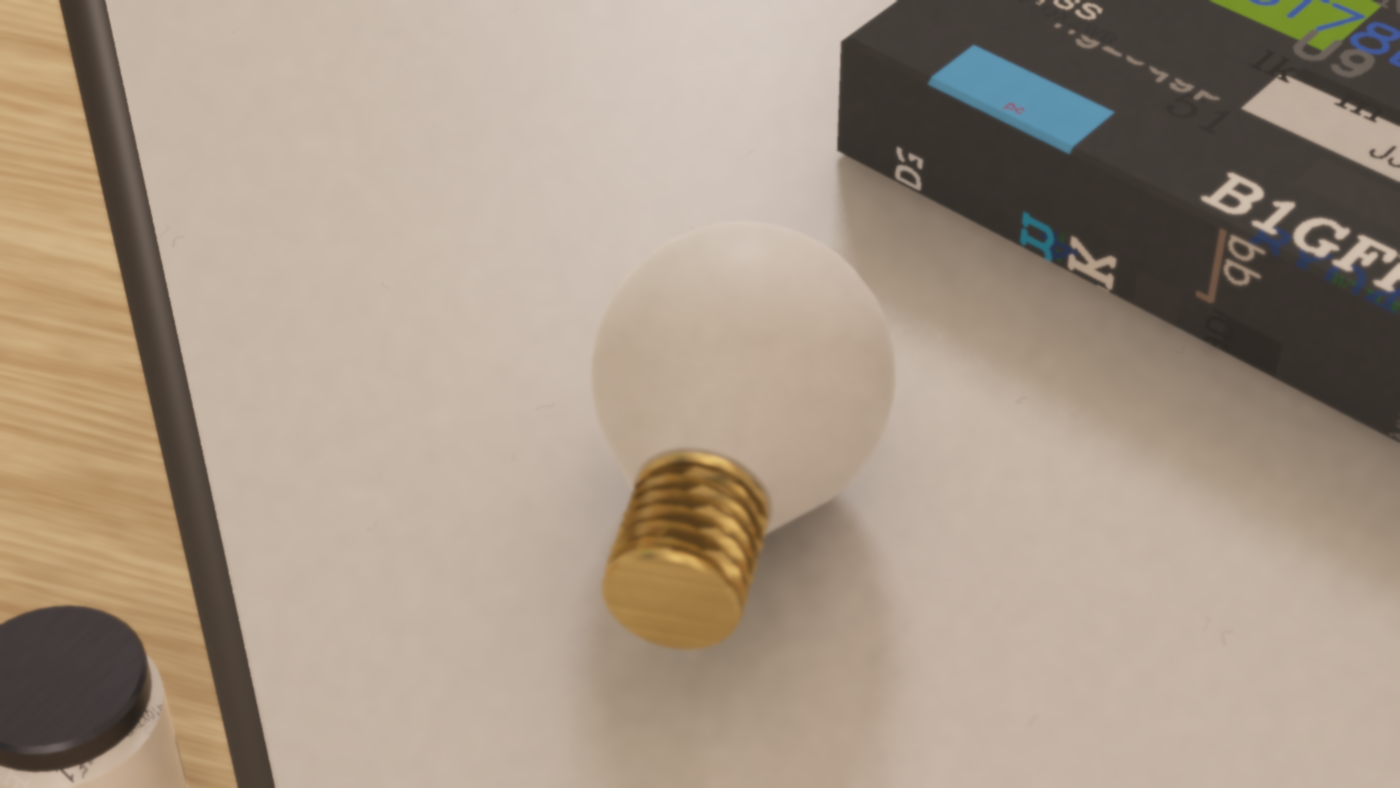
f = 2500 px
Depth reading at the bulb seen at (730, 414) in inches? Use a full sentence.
The z-distance from the camera to the bulb seen at (730, 414) is 11.5 inches.
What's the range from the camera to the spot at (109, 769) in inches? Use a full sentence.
In camera coordinates, the spot at (109, 769) has a depth of 37.2 inches.
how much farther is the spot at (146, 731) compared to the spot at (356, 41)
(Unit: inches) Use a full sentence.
Measured from the camera, the spot at (146, 731) sits behind the spot at (356, 41) by 22.0 inches.
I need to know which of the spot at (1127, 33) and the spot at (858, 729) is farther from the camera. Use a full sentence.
Between the spot at (1127, 33) and the spot at (858, 729), the one lying at greater depth is the spot at (1127, 33).
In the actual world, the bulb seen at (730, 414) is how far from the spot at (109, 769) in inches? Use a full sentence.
The straight-line distance between the bulb seen at (730, 414) and the spot at (109, 769) is 27.7 inches.
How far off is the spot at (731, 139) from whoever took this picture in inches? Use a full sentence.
From the lens, the spot at (731, 139) is about 14.9 inches away.
